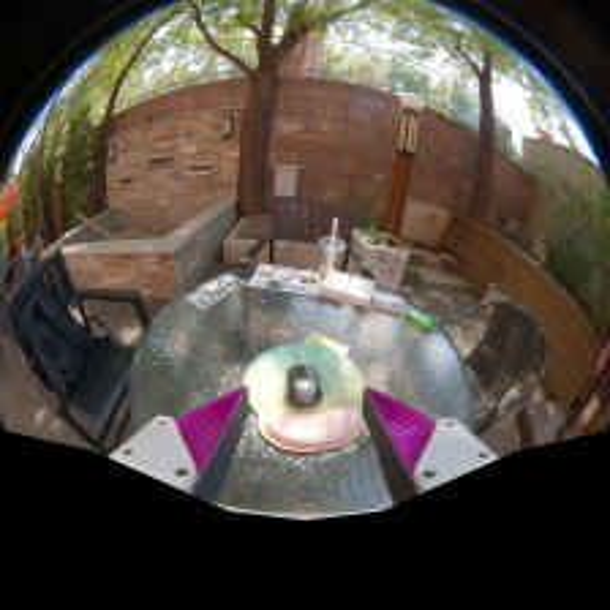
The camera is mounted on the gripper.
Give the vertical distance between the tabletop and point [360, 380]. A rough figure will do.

0.00 m

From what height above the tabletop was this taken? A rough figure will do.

0.37 m

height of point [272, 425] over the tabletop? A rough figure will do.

0.02 m

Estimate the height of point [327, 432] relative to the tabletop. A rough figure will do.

0.02 m

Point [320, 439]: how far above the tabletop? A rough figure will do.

0.02 m

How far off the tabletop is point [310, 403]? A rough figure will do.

0.02 m

